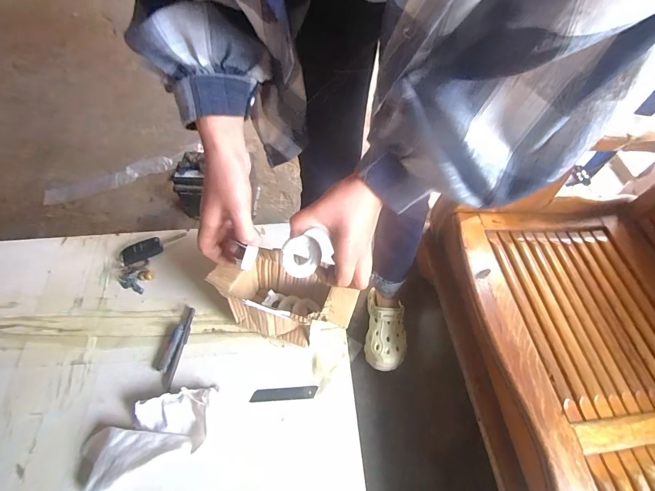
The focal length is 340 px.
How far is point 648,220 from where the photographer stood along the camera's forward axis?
2.956 feet

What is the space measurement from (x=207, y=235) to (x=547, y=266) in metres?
0.80

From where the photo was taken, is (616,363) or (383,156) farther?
(616,363)

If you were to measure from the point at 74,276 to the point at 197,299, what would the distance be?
0.714 feet

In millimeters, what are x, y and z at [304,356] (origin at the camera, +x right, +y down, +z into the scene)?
(-37, 173, 535)

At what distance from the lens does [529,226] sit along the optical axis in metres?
0.89

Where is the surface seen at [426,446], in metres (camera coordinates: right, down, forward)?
(0.239, 0.485, 0.823)

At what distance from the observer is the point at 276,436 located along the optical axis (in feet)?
1.58

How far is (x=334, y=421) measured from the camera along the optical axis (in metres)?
0.49

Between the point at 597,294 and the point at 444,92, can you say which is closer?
the point at 444,92

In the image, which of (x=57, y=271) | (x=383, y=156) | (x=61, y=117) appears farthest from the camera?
(x=61, y=117)

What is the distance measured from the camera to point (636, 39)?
226mm

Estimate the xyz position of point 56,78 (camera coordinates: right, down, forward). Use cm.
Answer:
(-119.9, -74.0, 151.1)

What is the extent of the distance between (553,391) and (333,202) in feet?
1.97

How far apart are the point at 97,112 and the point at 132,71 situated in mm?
331

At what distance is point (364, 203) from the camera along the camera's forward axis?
1.157 feet

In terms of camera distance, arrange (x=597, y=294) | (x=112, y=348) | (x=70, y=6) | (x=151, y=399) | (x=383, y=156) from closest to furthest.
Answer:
(x=383, y=156), (x=151, y=399), (x=112, y=348), (x=597, y=294), (x=70, y=6)

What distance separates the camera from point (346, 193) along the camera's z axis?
1.156 feet

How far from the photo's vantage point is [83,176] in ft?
3.94

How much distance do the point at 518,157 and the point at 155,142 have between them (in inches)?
54.59

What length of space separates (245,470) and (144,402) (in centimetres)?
16.6

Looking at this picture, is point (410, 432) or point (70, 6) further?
point (70, 6)

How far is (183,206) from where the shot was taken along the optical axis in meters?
1.19
